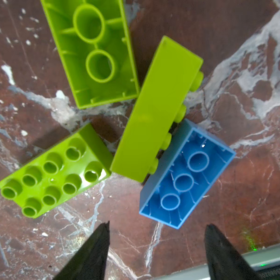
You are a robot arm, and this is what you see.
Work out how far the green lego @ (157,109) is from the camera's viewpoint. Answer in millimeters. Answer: Roughly 73 mm
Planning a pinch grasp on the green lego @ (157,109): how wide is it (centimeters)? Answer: Roughly 2.4 cm
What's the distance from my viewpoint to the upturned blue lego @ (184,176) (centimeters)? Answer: Roughly 10.4 cm
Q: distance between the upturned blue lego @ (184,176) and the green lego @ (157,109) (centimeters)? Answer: Roughly 5.1 cm
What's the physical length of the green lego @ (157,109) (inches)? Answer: Roughly 2.5 in
